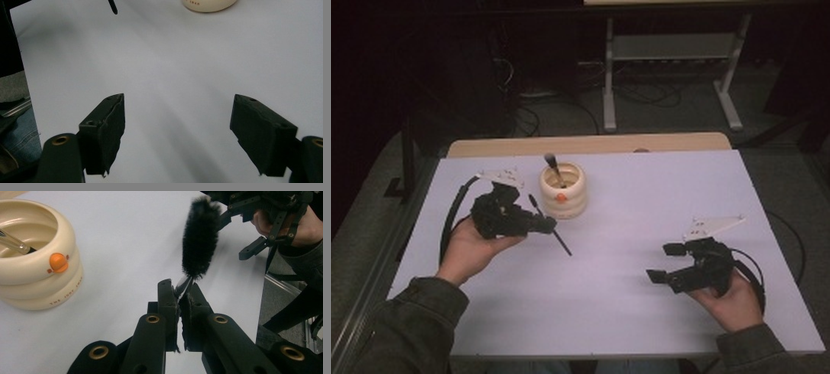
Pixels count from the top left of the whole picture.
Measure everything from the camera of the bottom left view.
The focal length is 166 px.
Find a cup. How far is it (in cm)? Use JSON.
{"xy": [38, 267], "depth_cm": 15.1}
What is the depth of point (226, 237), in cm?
40.4
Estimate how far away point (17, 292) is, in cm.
16.6
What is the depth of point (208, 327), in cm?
6.9
